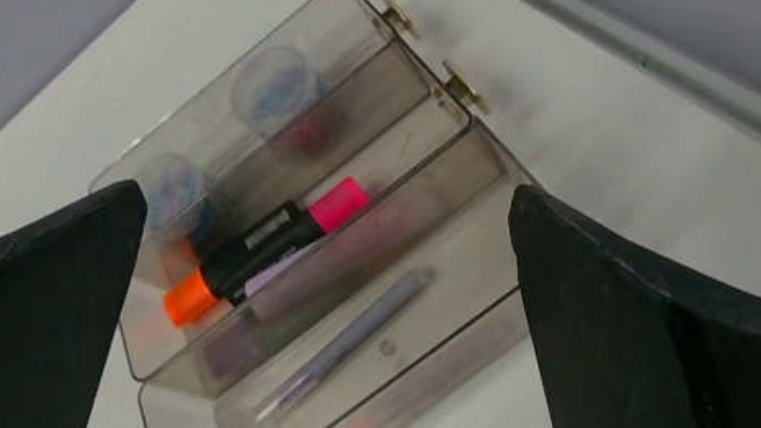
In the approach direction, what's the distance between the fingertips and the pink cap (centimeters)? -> Only counting the approach direction, the pink cap is forward of the fingertip plane by 12.5 cm.
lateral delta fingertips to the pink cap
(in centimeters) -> The left-right offset of the pink cap with respect to the end effector is 0.4 cm to the right.
